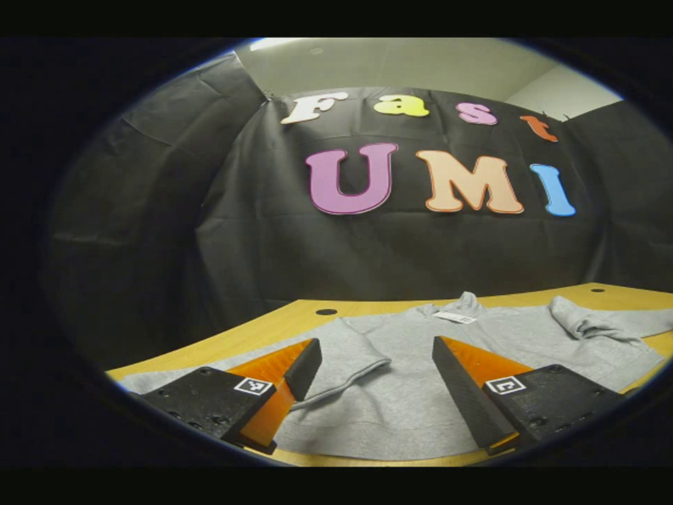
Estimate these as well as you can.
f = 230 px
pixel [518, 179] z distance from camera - 0.536 m
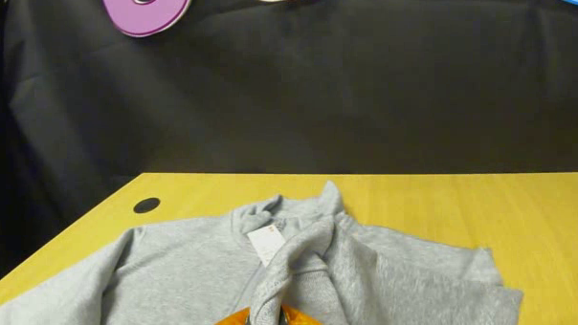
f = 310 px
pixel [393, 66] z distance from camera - 0.440 m
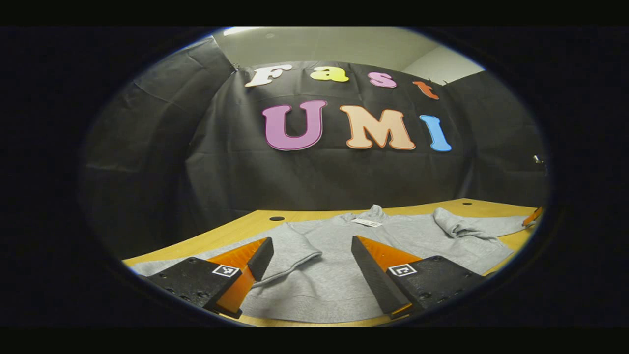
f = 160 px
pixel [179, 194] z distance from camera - 0.558 m
